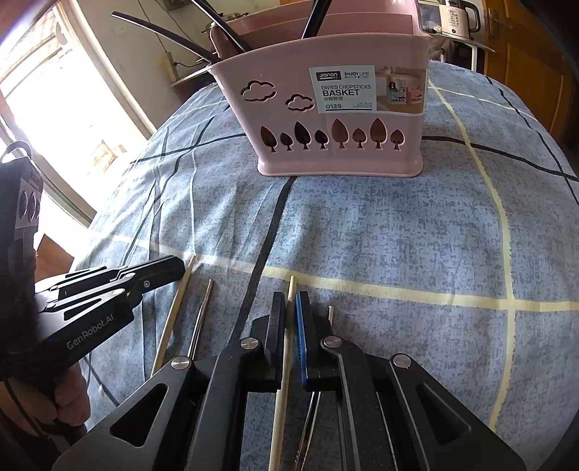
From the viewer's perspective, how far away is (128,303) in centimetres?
10.1

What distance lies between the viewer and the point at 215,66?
0.11m

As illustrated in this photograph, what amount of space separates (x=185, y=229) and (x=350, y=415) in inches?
7.44

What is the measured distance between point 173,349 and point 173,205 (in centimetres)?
14.3

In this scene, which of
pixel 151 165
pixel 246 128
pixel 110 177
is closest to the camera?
pixel 246 128

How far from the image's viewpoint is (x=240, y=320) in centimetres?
13.1

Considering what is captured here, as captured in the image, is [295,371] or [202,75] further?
[202,75]

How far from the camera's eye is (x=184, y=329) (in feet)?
0.45

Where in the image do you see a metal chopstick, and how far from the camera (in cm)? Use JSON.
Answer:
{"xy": [201, 319], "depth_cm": 13.8}

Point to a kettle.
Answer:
(456,18)

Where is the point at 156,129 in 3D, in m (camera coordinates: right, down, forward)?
(-0.829, -0.718, 1.092)

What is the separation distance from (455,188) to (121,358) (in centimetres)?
31.0

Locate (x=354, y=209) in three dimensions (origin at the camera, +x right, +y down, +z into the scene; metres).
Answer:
(0.045, -0.023, 0.148)

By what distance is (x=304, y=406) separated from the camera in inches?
3.78

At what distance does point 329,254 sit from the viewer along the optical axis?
13.7 centimetres

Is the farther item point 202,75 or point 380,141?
point 202,75

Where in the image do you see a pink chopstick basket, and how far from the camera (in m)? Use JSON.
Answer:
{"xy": [340, 108], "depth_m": 0.123}

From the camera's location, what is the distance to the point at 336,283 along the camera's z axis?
12.7cm

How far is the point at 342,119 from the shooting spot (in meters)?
0.13

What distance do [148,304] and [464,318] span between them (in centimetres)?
22.6
